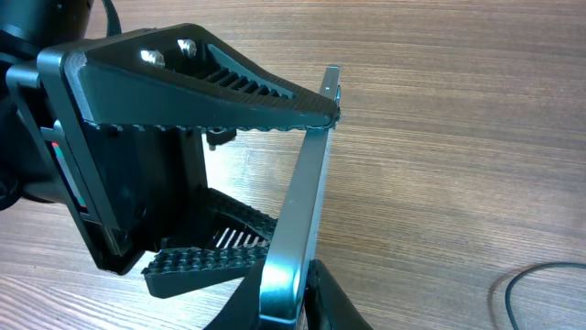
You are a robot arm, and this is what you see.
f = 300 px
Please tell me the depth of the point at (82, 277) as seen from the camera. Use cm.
37.8
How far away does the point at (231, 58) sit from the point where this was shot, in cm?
12.4
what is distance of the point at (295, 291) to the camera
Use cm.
6.9
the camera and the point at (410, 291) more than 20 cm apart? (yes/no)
Yes
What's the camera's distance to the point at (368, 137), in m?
0.384
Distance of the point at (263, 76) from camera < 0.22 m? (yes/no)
Yes
